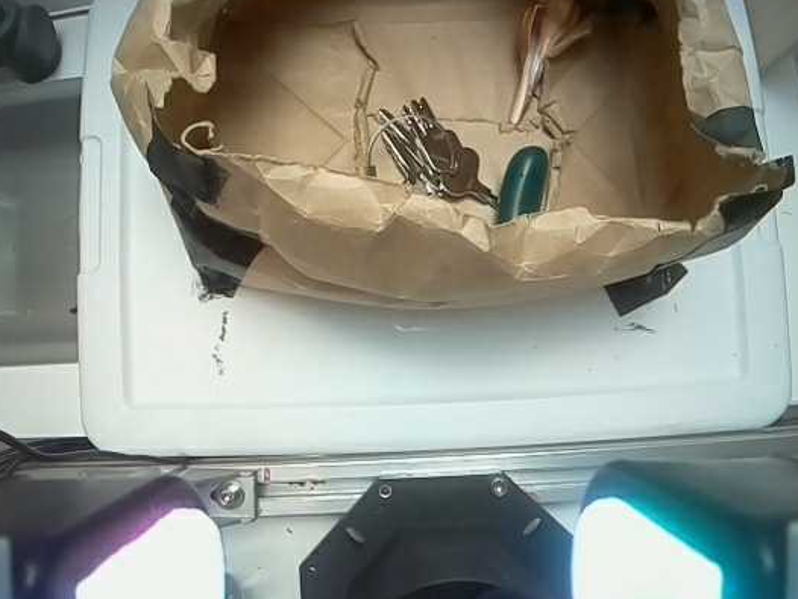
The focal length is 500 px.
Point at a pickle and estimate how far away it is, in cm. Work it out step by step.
Pixel: (521, 184)
Opposite edges: (502, 182), (547, 189)
Size in the image = √((547 - 502)² + (189 - 182)²) = 46 px
Real size ≈ 2.5 cm
Distance = focal length × real size / size in the image = 500 × 2.5 / 46 = 27.2 cm
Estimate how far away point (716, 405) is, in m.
0.270
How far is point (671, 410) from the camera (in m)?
0.271
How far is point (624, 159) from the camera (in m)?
0.279
